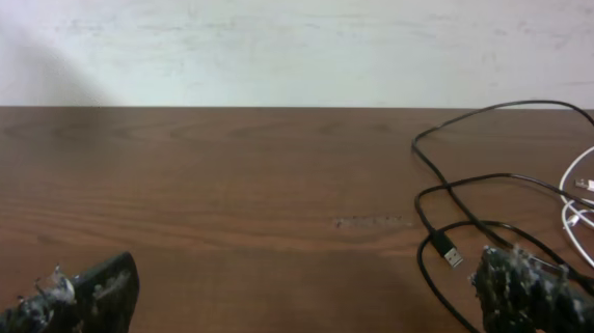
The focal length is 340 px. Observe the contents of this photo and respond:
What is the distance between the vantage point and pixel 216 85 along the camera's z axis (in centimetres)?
60.7

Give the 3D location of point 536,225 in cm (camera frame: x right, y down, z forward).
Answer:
(24.8, 6.1, 34.3)

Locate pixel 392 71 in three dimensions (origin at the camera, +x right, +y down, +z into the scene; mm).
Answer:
(163, -163, 572)

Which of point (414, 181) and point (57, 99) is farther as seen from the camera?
point (57, 99)

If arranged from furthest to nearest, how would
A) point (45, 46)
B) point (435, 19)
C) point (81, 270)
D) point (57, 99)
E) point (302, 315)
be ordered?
point (57, 99) → point (45, 46) → point (435, 19) → point (81, 270) → point (302, 315)

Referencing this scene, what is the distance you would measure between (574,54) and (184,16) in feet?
2.092

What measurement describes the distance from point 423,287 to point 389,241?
5.8cm

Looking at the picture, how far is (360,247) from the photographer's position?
12.79 inches

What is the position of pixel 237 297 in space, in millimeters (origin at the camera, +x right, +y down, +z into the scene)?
(-50, 110, 283)

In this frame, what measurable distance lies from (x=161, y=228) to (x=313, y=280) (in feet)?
0.563

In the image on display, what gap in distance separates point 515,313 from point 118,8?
0.650 meters

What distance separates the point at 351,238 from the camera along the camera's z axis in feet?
1.103

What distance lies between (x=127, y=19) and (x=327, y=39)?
13.12 inches

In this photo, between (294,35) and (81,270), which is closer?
(81,270)

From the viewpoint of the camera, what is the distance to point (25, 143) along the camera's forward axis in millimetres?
525

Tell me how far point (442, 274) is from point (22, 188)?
0.495 meters

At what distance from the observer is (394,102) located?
602 mm

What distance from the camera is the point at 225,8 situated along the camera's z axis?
0.538 m

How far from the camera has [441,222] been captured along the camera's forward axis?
13.84 inches

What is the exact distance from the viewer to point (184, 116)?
1.951 feet

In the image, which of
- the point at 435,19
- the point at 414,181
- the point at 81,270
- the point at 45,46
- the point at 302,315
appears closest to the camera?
the point at 302,315

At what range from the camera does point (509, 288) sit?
7.9 cm

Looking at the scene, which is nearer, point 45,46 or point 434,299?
point 434,299
